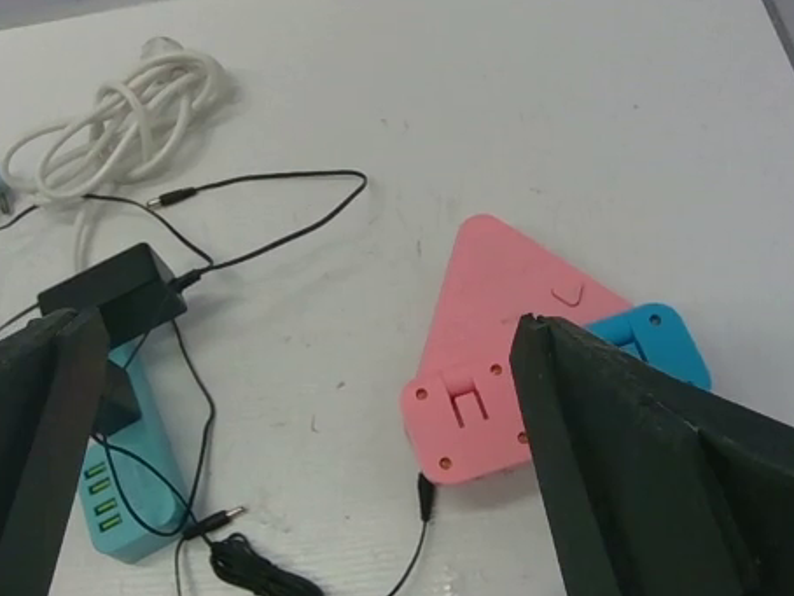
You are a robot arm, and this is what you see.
The horizontal offset in the image from the tool tip to the teal power strip at pixel [118, 537] is 0.10 m left.
The fingertips would draw even with the teal power strip at pixel [118, 537] after a forward move of 0.05 m.
